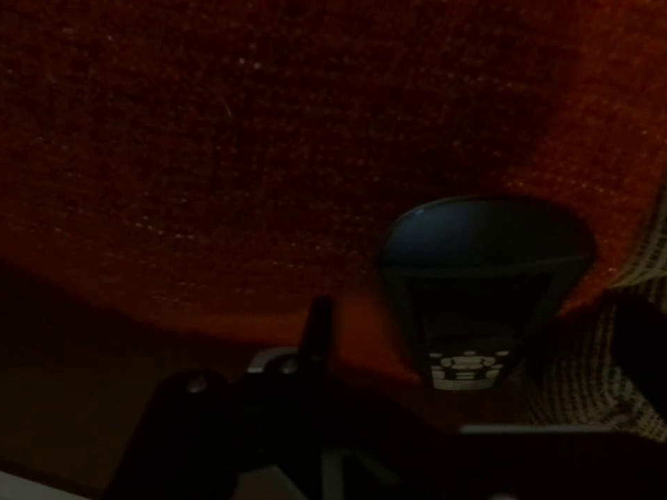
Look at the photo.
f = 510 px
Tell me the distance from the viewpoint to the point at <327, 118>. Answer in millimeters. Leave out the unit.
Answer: 157
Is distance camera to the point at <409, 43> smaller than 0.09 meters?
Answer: No.
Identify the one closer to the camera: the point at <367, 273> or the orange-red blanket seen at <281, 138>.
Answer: orange-red blanket seen at <281, 138>
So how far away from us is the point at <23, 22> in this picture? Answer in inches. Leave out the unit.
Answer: 6.3
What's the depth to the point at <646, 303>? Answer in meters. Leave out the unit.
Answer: 0.139
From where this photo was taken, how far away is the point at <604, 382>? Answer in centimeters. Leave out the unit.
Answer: 21.3
